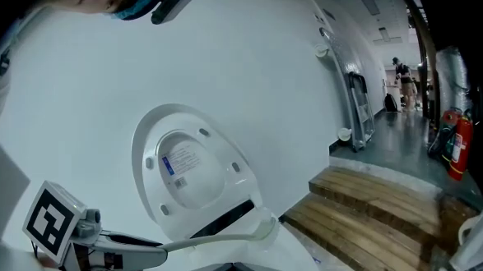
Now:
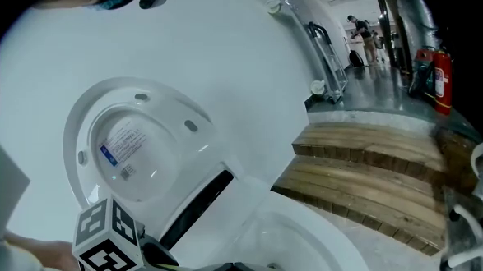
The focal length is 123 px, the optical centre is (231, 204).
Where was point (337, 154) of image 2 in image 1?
[345, 201]
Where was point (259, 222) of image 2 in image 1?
[263, 243]
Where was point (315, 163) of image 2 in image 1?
[324, 203]
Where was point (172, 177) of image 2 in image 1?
[214, 198]
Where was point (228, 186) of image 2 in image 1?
[248, 213]
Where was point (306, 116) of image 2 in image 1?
[328, 158]
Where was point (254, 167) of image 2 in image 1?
[271, 197]
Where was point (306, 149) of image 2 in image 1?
[319, 189]
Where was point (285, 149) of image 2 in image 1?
[302, 185]
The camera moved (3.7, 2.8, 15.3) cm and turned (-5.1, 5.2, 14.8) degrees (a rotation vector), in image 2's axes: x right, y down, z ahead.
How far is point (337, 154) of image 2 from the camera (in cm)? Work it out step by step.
In image 1: (345, 201)
Lens distortion: too large to triangulate
Estimated depth ≈ 61.0 cm
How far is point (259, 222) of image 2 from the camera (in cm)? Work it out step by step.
In image 1: (263, 243)
Lens distortion: small
Corrected for the turn = (263, 243) rotated by (5.1, -5.2, -14.8) degrees = (258, 223)
Parallax in x = 258 − 259 = -1 px, too small to triangulate
Estimated depth ≈ 42.1 cm
